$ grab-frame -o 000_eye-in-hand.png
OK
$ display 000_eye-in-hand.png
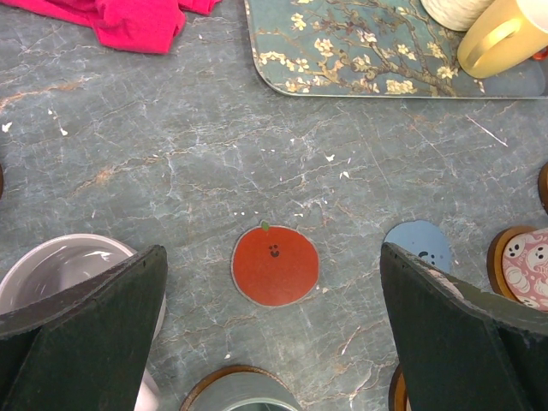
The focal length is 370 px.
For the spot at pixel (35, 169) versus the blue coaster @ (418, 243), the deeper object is the blue coaster @ (418, 243).
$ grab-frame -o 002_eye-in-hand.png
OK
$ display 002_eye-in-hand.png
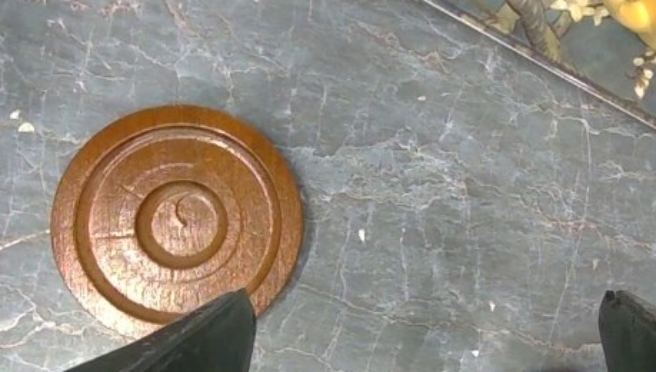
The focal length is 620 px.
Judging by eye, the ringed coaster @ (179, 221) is 0.298 metres from the camera.
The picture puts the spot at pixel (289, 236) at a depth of 0.290 metres.
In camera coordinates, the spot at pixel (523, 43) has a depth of 0.308 metres.
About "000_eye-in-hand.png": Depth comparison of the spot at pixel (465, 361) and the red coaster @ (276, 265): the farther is the red coaster @ (276, 265).
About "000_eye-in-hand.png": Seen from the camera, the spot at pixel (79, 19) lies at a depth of 0.375 metres.
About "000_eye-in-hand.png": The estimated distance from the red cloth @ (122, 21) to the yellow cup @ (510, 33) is 0.409 metres.
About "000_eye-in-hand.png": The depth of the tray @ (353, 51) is 0.452 metres.
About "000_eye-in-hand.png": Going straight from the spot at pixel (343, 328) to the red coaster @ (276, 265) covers 0.090 metres.
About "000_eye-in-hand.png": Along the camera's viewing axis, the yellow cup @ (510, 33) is 0.401 metres out.
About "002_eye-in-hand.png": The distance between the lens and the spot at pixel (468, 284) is 0.295 metres.
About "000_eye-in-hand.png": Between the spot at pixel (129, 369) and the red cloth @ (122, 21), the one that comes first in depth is the spot at pixel (129, 369).
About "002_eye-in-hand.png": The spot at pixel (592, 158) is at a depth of 0.304 metres.
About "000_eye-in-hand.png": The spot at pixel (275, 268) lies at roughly 0.358 metres from the camera.
